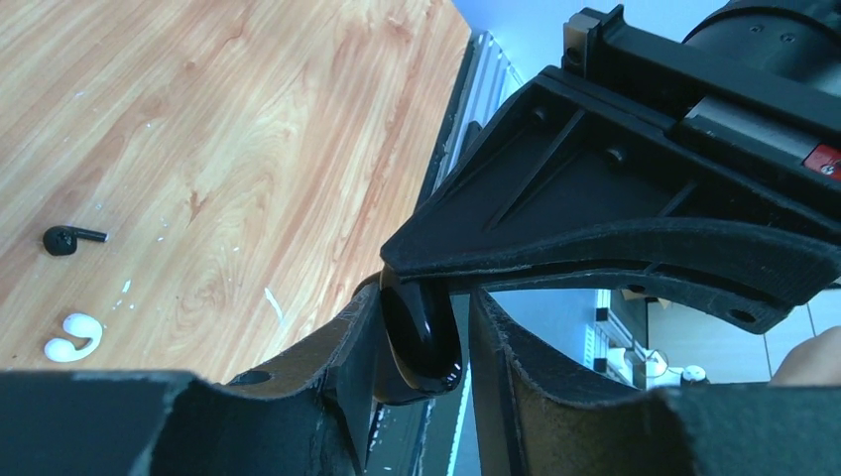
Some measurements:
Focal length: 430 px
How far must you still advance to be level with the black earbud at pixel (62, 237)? 3.1 inches
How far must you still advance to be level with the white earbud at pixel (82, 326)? 1.4 inches
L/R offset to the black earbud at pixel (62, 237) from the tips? Left by 8.5 inches
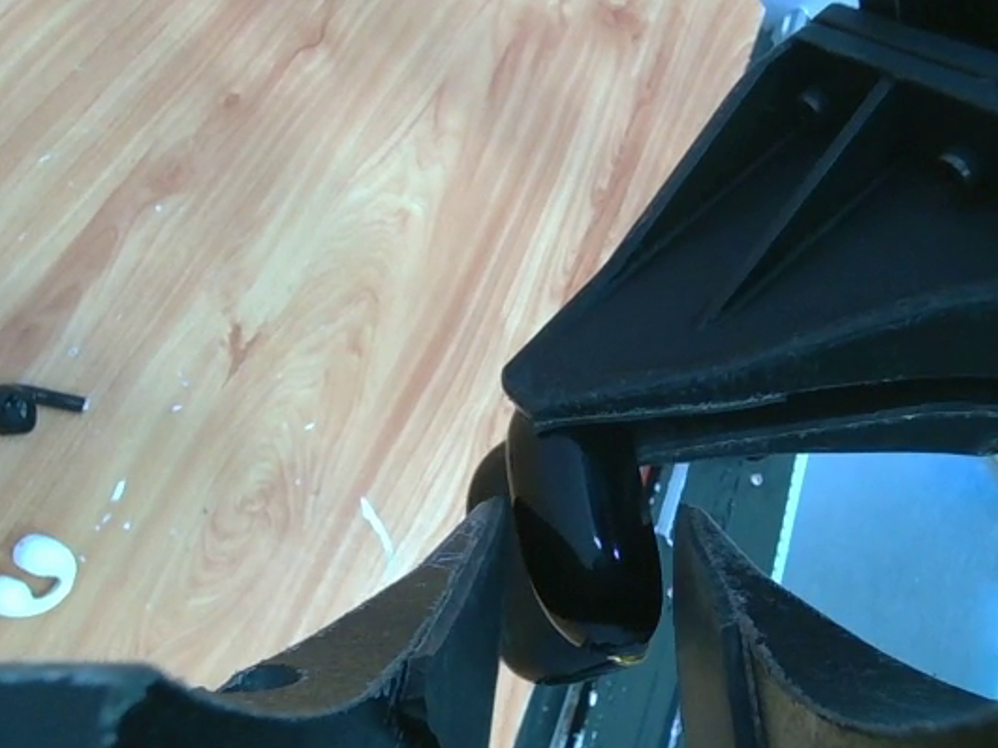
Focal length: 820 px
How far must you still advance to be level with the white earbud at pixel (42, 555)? 2.2 inches
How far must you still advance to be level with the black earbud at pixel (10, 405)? 3.9 inches
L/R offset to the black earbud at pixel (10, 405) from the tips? Left by 7.9 inches
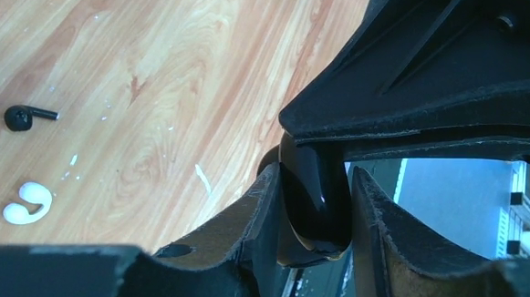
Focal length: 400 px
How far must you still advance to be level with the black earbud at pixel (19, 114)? 3.6 inches
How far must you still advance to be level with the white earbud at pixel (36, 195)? 1.9 inches
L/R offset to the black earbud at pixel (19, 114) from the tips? Left by 8.0 inches
